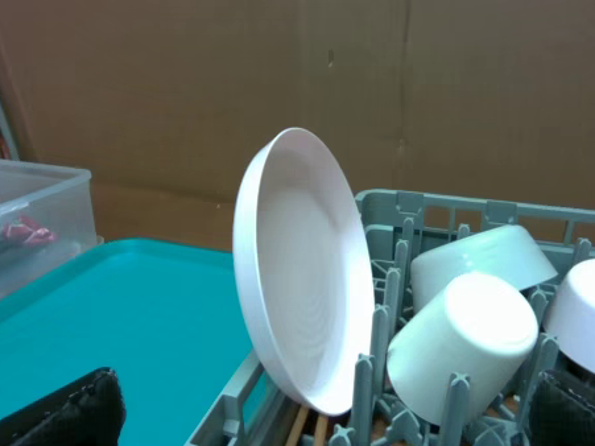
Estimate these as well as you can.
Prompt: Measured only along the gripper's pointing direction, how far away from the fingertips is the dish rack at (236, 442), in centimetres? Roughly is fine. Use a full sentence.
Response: The fingertips would come level with the dish rack at (236, 442) after a forward move of 7 centimetres.

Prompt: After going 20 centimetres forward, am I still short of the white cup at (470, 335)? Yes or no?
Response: No

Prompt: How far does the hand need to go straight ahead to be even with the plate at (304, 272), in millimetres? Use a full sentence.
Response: Ignoring sideways offset, the plate at (304, 272) is ahead of the fingertips along the gripper's pointing direction by 193 millimetres.

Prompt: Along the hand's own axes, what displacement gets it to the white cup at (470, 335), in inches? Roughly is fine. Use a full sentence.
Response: In gripper coordinates, the offset from the fingertips to the white cup at (470, 335) is 3 inches right, 3 inches down and 5 inches forward.

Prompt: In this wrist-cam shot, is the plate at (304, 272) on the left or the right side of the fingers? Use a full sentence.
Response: The lateral correction needed for the plate at (304, 272) is to the left.

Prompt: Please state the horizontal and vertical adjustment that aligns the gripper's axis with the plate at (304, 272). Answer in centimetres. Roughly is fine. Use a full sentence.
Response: The alignment correction needed for the plate at (304, 272) in the tool frame is 2 centimetres left and 8 centimetres down.

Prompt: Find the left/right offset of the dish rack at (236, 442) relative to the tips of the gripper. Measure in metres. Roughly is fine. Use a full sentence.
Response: The horizontal offset in the image from the tool tip to the dish rack at (236, 442) is 0.04 metres left.

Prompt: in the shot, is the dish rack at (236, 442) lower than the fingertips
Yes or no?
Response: Yes.

